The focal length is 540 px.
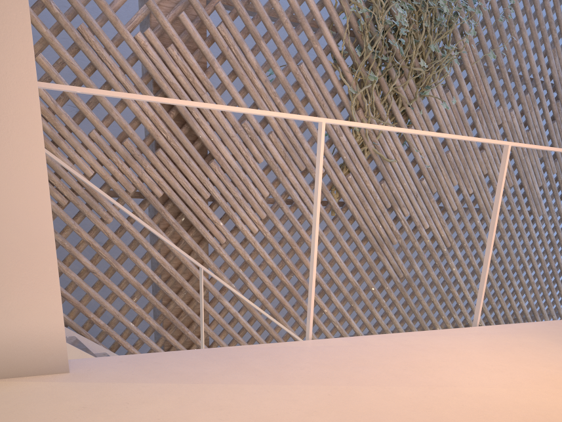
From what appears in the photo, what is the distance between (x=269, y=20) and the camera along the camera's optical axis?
278 cm

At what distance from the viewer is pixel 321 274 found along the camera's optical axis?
309cm

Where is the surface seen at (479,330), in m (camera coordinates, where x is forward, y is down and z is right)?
(1.51, 0.32, 0.56)

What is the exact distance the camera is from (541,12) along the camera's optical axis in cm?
376

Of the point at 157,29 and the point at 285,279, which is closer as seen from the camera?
the point at 157,29

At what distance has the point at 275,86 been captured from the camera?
9.46 ft

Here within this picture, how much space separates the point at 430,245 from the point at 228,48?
160cm

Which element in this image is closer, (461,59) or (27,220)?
(27,220)

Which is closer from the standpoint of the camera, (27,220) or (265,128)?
(27,220)

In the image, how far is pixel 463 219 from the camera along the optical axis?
3594mm

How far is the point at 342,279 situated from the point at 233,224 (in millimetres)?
1105

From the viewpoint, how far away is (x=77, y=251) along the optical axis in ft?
7.66

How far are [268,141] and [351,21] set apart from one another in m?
0.70

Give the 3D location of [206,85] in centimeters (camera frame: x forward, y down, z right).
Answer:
(263, -49, -31)

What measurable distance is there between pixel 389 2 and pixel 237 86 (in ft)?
4.74

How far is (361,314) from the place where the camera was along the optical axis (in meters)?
3.18

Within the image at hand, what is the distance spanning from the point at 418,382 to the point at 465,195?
274cm

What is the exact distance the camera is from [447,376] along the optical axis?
3.48ft

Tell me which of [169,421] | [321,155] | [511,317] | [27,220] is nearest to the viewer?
[169,421]

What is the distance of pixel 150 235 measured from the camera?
271 centimetres

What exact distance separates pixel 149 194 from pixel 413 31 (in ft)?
5.39

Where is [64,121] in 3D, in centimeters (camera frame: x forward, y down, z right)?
(232, -31, -82)

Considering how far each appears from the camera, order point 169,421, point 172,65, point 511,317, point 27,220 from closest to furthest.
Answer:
1. point 169,421
2. point 27,220
3. point 172,65
4. point 511,317
